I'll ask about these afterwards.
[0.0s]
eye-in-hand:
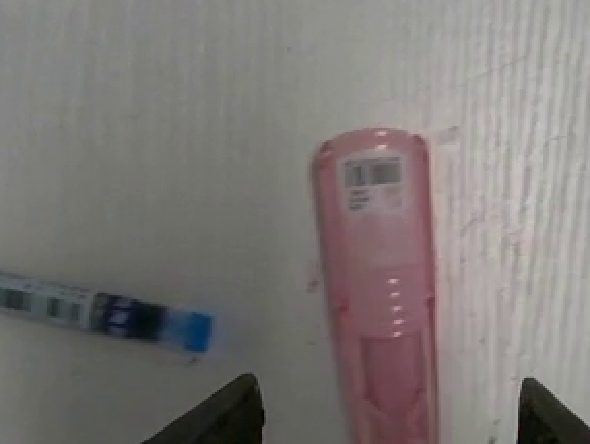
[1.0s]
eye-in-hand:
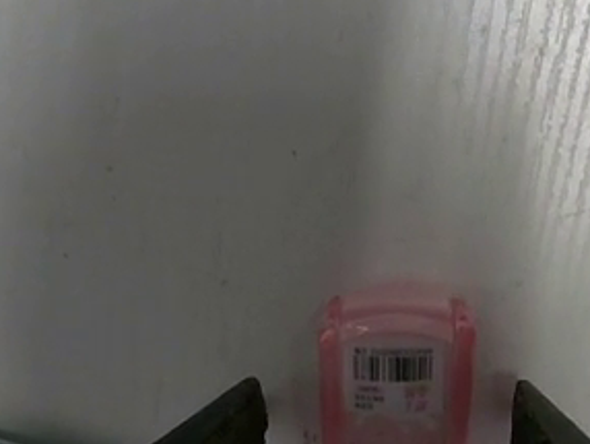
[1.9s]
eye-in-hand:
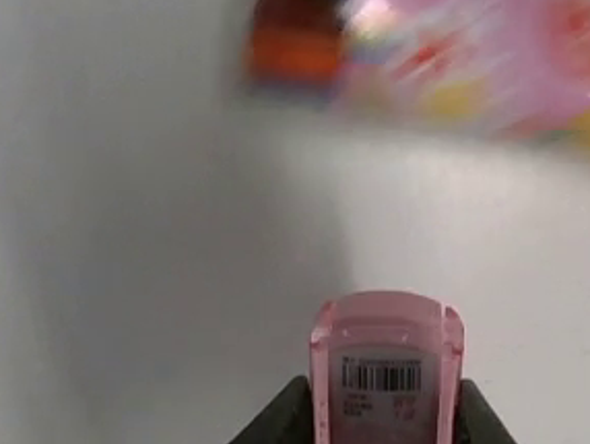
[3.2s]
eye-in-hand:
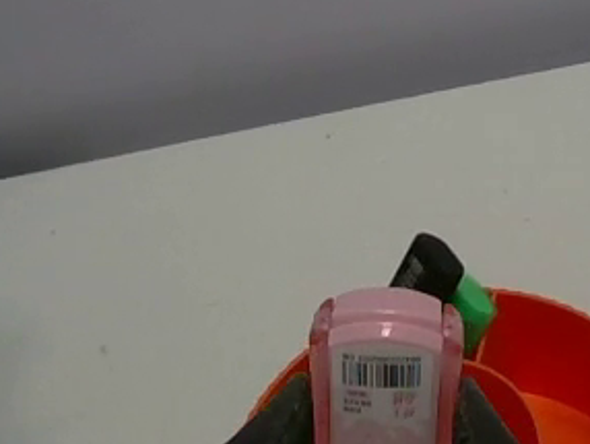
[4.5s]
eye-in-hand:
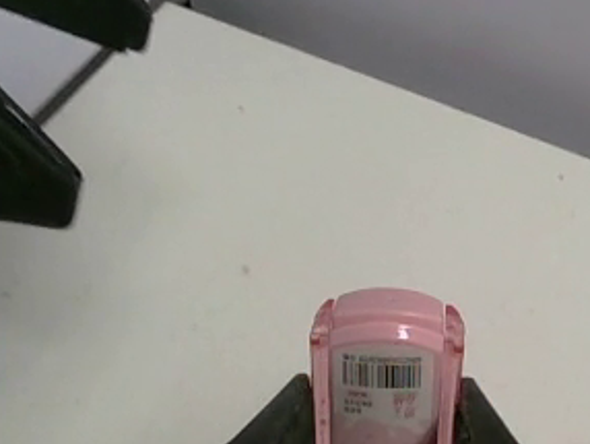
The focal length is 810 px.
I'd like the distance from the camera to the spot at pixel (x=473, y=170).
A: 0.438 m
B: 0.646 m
A
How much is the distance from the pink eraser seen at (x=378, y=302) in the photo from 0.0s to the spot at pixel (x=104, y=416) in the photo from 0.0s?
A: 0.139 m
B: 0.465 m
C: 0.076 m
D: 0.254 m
C
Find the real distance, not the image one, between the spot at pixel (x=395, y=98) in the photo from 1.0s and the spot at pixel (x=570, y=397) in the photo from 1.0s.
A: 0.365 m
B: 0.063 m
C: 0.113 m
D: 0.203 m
B
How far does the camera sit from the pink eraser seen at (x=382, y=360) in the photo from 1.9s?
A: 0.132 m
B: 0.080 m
A
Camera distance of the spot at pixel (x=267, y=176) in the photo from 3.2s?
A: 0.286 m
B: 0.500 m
B
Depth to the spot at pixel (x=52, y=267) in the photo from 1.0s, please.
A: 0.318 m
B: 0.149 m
B
